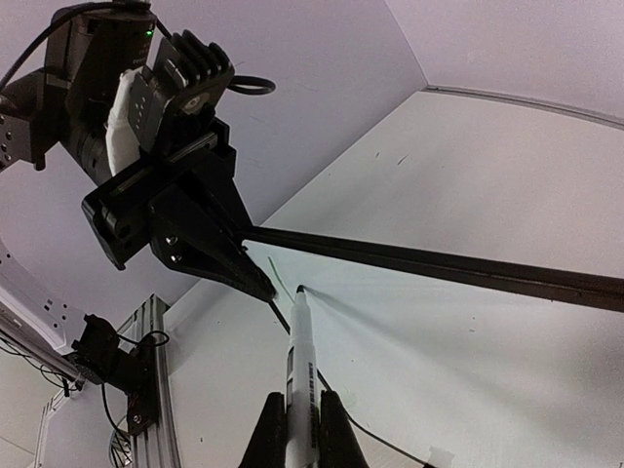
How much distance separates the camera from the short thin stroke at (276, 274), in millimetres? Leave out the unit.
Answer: 163
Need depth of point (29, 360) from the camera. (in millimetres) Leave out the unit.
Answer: 552
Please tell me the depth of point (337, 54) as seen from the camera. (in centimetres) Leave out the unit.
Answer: 57.9
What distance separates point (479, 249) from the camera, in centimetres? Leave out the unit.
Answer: 32.3
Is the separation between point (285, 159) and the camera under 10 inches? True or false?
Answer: False.
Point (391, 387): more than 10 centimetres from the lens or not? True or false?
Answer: True.
